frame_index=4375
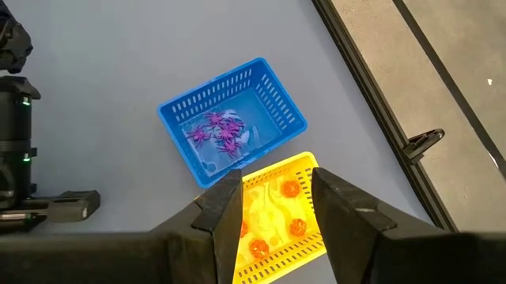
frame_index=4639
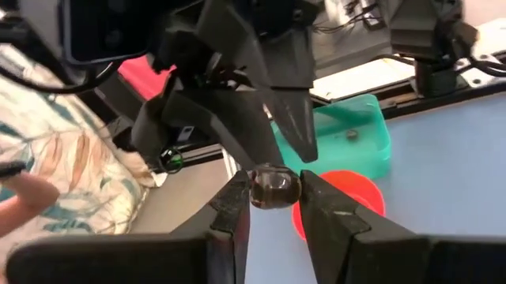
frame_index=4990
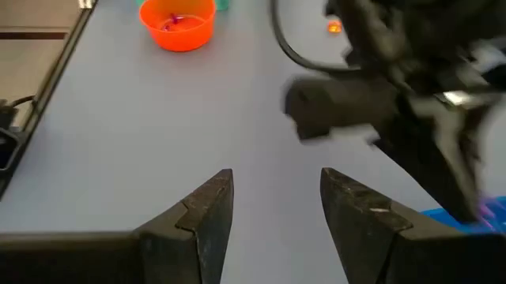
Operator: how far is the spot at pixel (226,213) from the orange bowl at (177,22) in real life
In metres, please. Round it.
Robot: 0.44 m
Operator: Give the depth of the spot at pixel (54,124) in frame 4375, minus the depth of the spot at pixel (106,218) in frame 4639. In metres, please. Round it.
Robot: -1.41 m
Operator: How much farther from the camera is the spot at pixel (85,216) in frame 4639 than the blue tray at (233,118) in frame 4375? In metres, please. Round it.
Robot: 1.27 m
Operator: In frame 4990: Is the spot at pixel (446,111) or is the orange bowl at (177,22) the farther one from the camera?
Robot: The orange bowl at (177,22)
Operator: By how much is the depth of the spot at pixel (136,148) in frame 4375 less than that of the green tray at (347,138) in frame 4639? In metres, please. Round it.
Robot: 0.12 m
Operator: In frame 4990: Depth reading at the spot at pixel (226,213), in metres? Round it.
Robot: 0.09 m
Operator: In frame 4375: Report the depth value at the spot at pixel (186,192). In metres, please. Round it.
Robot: 0.33 m
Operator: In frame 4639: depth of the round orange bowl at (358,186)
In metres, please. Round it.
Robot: 0.35 m
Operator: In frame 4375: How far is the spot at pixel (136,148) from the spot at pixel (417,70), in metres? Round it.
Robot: 1.67 m
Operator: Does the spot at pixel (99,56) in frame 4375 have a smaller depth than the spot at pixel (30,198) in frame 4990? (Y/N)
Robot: N
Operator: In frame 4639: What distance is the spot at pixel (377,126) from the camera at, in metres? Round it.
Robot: 0.41 m
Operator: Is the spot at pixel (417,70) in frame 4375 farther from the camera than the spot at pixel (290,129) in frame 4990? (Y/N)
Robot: Y
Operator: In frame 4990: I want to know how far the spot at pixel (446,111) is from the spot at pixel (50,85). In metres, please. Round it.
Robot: 0.47 m
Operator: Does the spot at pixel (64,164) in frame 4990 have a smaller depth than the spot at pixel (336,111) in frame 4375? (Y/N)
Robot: Y
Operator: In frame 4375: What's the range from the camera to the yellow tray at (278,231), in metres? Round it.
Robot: 0.33 m
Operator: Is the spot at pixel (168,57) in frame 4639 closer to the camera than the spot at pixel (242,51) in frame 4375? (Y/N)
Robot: Y
